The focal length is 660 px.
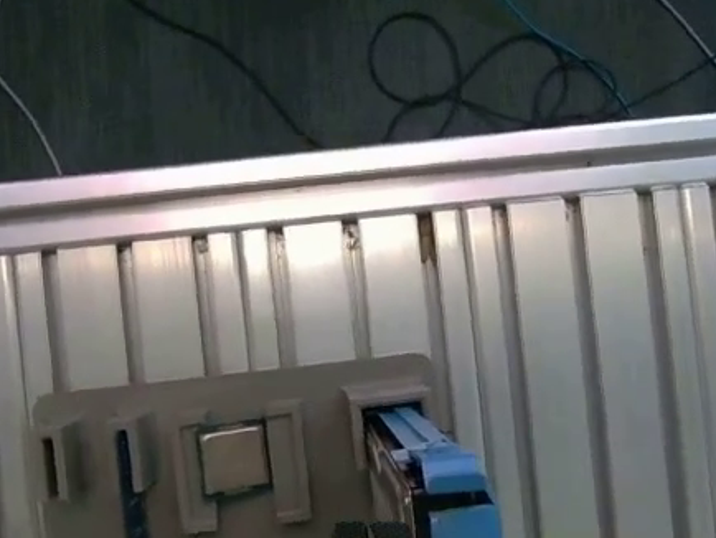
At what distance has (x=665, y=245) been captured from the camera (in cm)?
36.1

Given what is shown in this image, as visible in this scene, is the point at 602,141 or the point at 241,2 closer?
the point at 602,141

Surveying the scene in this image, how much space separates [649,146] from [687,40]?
3.528 feet

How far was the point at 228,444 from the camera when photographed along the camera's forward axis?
31.8cm

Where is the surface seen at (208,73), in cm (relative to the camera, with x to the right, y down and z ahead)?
(-27.2, -35.4, 119.3)

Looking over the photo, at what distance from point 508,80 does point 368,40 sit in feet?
0.877

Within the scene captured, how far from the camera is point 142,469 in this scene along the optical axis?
0.305 metres

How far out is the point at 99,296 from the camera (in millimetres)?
337

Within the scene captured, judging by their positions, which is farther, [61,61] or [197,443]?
[61,61]

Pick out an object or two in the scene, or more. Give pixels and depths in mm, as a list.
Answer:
- metal table (627, 377): 355 mm
- disk (444, 500): 187 mm
- small square chip (235, 461): 318 mm

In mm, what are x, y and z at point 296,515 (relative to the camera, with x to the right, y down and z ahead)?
(-31, 122, 318)

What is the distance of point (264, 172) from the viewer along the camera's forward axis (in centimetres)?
34.7

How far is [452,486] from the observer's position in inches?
7.31

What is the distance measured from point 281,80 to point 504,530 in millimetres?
1007

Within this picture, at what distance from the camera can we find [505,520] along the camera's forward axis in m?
0.344

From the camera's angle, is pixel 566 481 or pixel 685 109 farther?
pixel 685 109

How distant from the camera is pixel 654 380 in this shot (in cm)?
35.6

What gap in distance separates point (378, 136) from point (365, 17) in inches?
8.65
